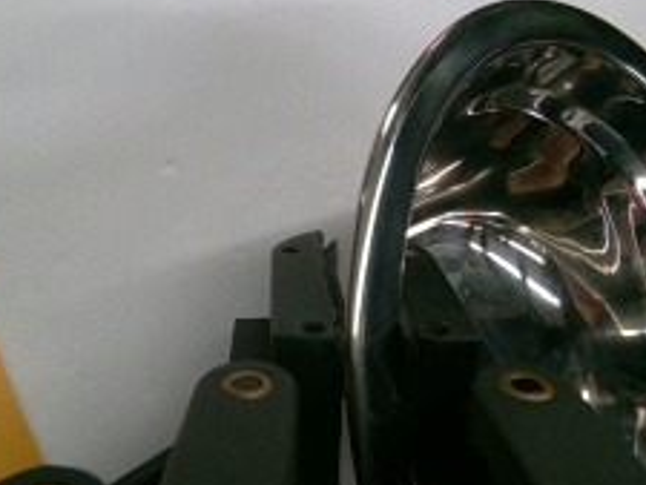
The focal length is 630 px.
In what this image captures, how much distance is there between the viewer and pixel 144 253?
0.131 m

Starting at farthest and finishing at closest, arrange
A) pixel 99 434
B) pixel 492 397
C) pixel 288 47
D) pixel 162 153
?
pixel 288 47
pixel 162 153
pixel 99 434
pixel 492 397

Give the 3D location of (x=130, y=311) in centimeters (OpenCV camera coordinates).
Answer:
(-4.0, 1.4, 12.6)

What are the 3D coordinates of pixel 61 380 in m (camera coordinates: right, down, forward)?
(-0.050, 0.026, 0.115)

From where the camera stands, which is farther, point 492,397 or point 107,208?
point 107,208

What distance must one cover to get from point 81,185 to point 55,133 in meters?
0.012

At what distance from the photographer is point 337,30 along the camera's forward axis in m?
0.181

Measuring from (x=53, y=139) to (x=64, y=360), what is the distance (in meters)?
0.046

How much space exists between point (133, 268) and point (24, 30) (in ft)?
0.183

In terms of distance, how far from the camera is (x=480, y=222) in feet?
0.538

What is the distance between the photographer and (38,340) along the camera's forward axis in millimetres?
115

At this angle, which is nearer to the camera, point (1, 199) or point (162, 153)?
point (1, 199)

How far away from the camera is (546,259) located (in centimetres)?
16.9

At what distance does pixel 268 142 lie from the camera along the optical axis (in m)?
0.157

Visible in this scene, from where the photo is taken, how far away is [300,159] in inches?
6.34

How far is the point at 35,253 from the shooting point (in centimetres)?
11.9

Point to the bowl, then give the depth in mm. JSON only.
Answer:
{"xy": [601, 239], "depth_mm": 170}

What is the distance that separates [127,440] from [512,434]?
8.3cm
